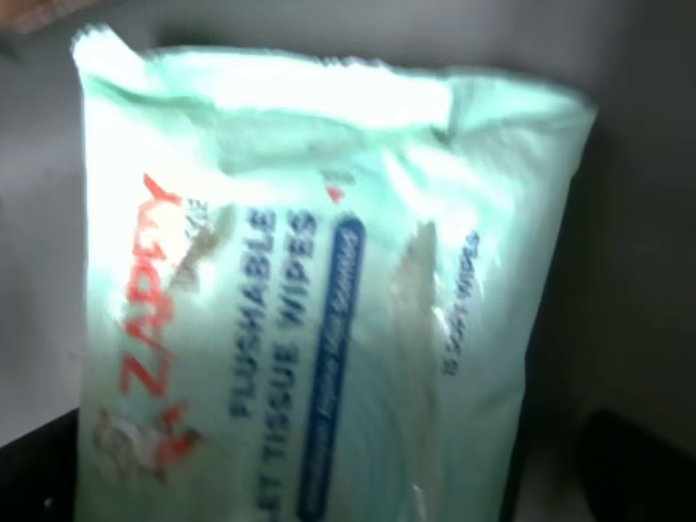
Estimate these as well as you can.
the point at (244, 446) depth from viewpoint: 76 mm
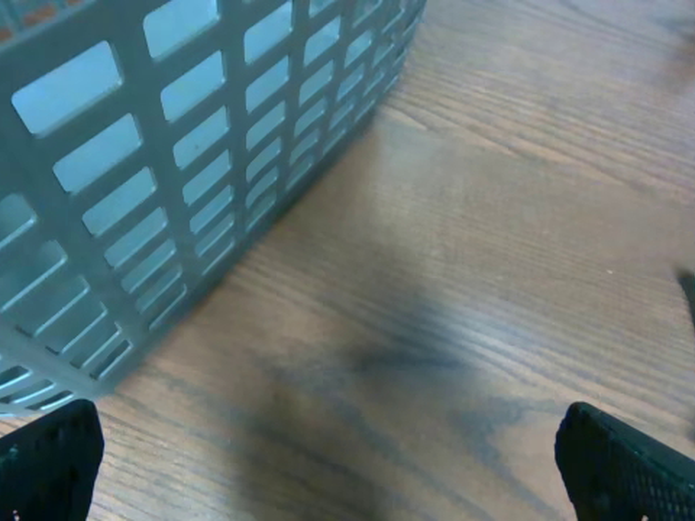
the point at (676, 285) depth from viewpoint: 319 mm
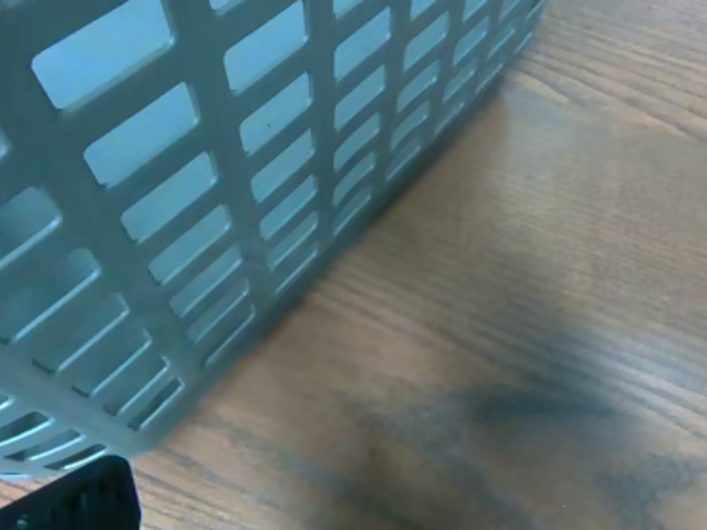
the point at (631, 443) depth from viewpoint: 250 mm
